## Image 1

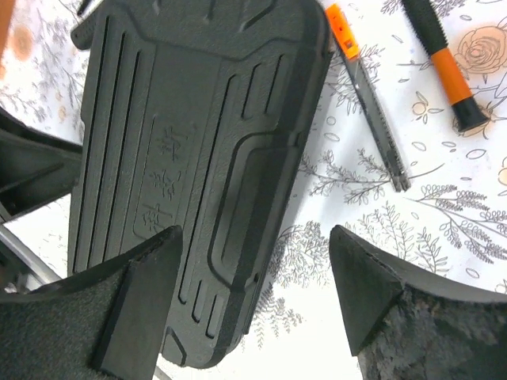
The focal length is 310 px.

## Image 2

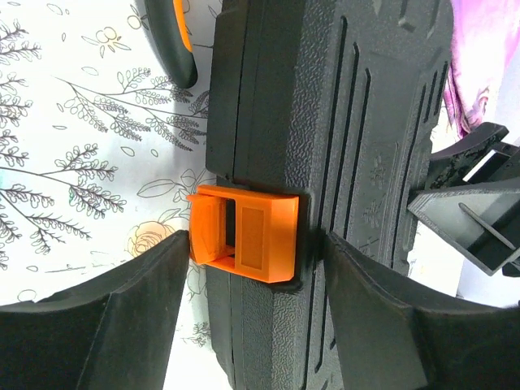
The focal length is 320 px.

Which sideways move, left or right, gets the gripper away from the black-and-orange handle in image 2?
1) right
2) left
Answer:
1
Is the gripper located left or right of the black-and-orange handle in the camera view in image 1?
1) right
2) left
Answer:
2
